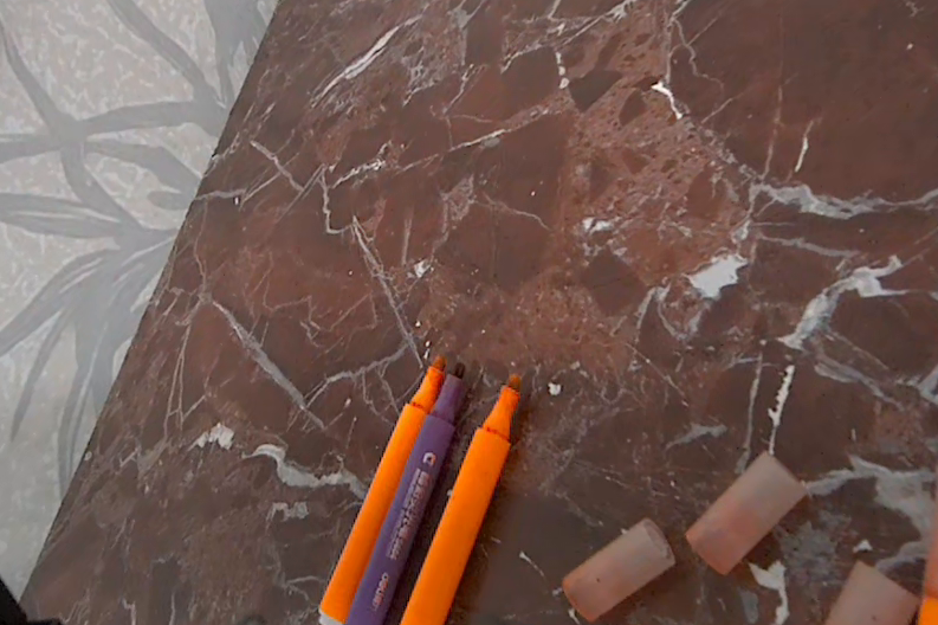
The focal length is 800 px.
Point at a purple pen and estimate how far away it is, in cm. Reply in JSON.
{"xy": [428, 457], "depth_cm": 35.4}
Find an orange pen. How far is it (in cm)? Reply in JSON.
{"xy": [334, 610], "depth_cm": 35.1}
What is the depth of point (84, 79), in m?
0.781
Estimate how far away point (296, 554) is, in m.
0.411
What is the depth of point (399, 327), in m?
0.433
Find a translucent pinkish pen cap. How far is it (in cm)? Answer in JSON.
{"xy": [759, 496], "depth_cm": 24.2}
